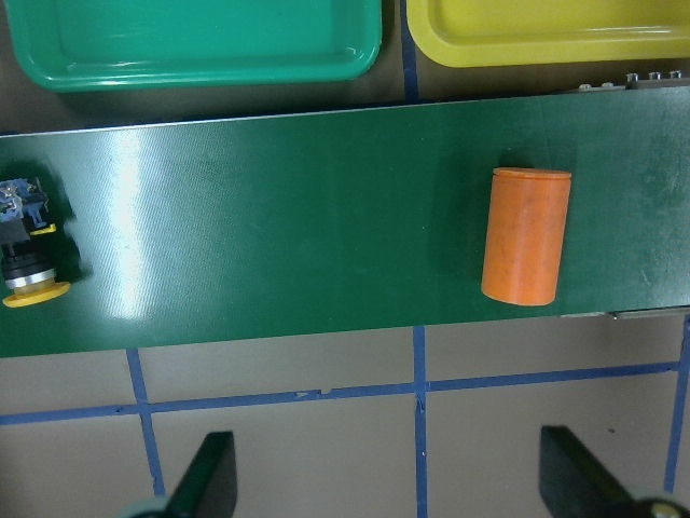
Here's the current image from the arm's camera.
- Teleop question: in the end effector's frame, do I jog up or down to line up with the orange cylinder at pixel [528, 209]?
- up
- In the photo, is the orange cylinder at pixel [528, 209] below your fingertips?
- no
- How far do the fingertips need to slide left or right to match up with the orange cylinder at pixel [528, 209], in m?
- 0.098 meters to the right
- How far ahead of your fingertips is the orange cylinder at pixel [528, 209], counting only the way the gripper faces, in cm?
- 15.1 centimeters
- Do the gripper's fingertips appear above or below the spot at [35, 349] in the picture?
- below
